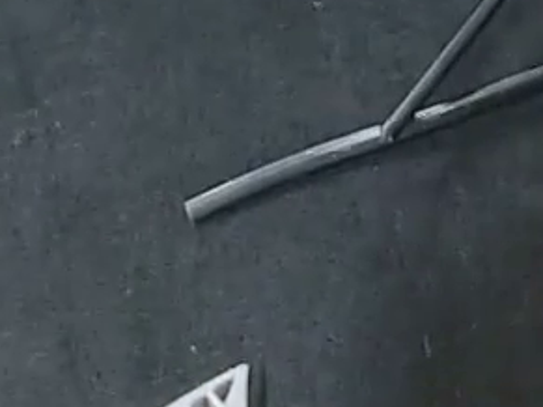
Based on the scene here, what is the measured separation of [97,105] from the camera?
185 millimetres

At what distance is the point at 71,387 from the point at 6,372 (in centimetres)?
1.4

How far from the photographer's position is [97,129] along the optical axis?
184 mm

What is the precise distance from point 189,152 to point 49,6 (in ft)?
0.16

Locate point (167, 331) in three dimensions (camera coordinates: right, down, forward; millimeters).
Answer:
(-21, 26, 169)

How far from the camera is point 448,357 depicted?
15.9cm

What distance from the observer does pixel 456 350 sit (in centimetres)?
15.9

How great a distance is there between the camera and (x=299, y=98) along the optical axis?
0.583ft

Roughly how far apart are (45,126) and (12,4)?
0.100 feet

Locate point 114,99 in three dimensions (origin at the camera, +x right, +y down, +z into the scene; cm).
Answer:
(-3.3, -2.2, 18.5)

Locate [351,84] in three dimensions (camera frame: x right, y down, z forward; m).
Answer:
(0.017, -0.024, 0.177)

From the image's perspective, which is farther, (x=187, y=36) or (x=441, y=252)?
(x=187, y=36)

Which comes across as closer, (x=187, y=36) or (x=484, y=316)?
(x=484, y=316)

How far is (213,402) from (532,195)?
0.270ft

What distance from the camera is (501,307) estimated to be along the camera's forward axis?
0.524 ft

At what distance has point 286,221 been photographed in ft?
0.56

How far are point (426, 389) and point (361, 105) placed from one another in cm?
5.9

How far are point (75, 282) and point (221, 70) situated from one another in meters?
0.05

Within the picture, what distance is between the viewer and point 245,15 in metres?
0.18

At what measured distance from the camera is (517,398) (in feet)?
0.51
